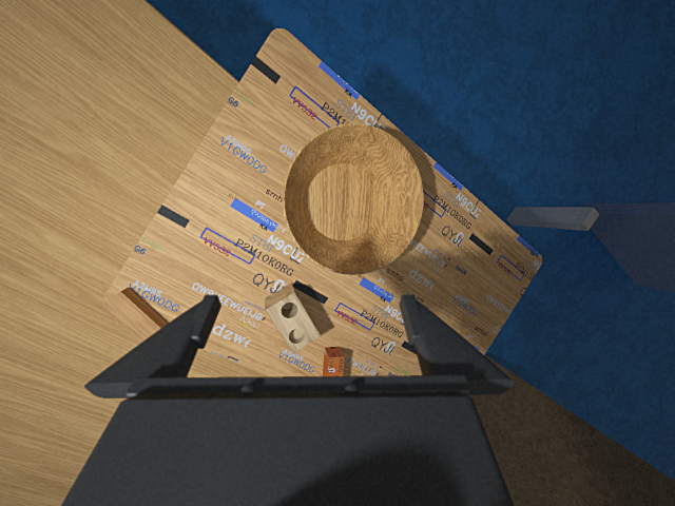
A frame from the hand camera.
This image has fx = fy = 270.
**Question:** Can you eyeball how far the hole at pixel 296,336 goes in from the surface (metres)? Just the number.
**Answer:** 0.01

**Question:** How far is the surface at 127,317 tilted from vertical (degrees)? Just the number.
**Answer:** 90

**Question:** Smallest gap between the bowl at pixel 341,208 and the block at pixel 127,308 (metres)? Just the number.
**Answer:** 0.19

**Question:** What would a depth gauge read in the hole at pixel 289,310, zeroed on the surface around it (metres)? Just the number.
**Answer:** 0.03

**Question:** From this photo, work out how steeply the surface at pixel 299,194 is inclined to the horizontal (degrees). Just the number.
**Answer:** 60

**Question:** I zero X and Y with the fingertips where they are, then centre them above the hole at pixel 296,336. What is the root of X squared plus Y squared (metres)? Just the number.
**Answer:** 0.11

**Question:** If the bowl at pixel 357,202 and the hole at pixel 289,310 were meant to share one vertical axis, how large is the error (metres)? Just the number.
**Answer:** 0.15

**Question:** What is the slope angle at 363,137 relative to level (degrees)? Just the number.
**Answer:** 60

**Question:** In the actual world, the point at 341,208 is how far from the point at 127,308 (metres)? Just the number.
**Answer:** 0.27

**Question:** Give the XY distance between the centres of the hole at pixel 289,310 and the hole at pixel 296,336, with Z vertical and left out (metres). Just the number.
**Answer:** 0.03

